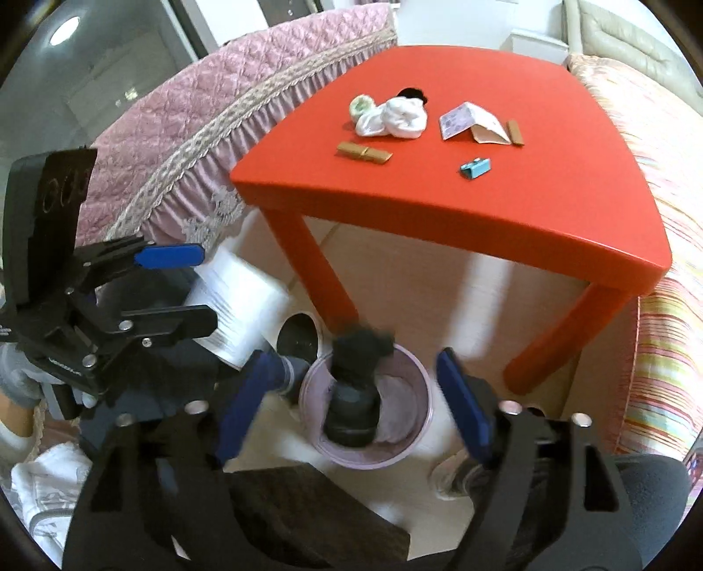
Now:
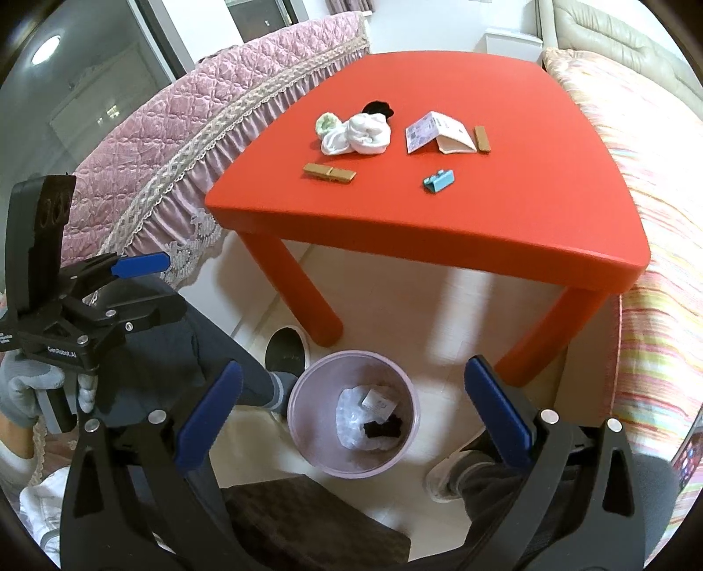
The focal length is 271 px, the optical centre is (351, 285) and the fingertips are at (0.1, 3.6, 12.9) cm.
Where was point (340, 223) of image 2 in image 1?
[375, 202]
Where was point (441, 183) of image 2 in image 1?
[477, 171]
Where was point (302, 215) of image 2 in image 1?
[335, 192]
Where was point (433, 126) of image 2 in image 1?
[468, 116]
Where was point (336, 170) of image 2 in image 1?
[372, 150]
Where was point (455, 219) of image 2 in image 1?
[491, 206]
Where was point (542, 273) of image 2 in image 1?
[569, 266]
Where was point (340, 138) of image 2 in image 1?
[376, 120]
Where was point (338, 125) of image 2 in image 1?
[373, 108]
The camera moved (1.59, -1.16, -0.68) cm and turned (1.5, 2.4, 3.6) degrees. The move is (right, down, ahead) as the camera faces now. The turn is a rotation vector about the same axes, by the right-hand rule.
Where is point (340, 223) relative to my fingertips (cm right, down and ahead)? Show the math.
In image 1: (375, 202)
Lens distortion: too large to triangulate
Depth ≈ 23.4 cm
Right of the camera = (x - centre x) * depth / focal length = (340 - 351) * 23.4 / 271 = -0.9 cm
Down from the camera = (y - centre y) * depth / focal length = (223 - 285) * 23.4 / 271 = -5.4 cm
Offset = (right, down, depth) - fingertips = (-0.9, -5.4, 23.4) - (0.1, 3.6, 12.9) = (-1.0, -9.0, 10.5) cm
If I closed now, would that point be between the fingertips? no
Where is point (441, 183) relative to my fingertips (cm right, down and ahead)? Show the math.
In image 1: (477, 171)
Lens distortion: too large to triangulate
Depth ≈ 21.0 cm
Right of the camera ≈ 7.7 cm
Down from the camera ≈ -8.6 cm
Offset = (right, down, depth) - fingertips = (7.7, -8.6, 21.0) - (0.1, 3.6, 12.9) = (7.6, -12.2, 8.1) cm
If I closed now, would that point be between the fingertips? no
